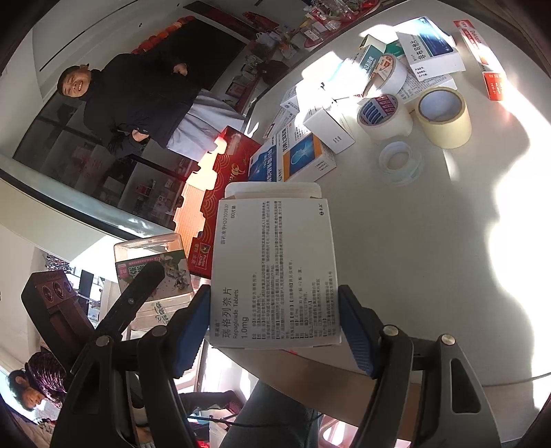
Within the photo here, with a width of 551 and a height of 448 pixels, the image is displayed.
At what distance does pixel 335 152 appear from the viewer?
211mm

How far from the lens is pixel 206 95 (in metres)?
0.75

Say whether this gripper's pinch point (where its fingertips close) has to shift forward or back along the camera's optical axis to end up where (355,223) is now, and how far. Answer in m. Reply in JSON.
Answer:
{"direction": "forward", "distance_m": 0.040}

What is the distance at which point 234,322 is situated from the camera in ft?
0.28

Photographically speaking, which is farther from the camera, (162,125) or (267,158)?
(162,125)

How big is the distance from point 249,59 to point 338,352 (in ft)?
11.02

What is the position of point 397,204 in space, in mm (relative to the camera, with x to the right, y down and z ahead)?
(94, -20, 141)

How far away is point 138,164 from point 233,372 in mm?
1586

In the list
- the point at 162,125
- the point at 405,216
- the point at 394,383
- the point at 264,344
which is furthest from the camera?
the point at 162,125

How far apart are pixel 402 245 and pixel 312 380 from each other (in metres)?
0.13

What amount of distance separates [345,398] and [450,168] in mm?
184

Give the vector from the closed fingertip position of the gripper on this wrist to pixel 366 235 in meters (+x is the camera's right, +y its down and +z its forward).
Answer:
(0.072, -0.033, 0.027)

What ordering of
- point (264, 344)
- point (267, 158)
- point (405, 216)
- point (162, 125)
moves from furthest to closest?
1. point (162, 125)
2. point (267, 158)
3. point (405, 216)
4. point (264, 344)

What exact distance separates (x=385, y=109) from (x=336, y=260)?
16.5 cm

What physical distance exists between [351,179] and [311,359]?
0.17 m

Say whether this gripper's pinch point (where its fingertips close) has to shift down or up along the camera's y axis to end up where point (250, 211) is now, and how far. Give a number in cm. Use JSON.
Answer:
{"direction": "up", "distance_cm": 4.7}

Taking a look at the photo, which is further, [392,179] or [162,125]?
[162,125]

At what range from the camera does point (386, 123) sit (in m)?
0.15

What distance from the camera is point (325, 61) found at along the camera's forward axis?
1.046 feet

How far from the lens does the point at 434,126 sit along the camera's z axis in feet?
0.37

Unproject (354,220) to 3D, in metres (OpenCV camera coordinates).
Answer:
(0.069, -0.009, 0.171)

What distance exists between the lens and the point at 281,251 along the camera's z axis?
9.9 centimetres

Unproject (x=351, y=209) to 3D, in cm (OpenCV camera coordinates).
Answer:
(6.8, -1.9, 17.8)

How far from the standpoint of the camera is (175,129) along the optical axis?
715 millimetres

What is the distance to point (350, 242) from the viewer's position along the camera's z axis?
16.8cm

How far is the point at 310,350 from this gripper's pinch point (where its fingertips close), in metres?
0.08

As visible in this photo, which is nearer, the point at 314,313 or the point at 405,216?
the point at 314,313
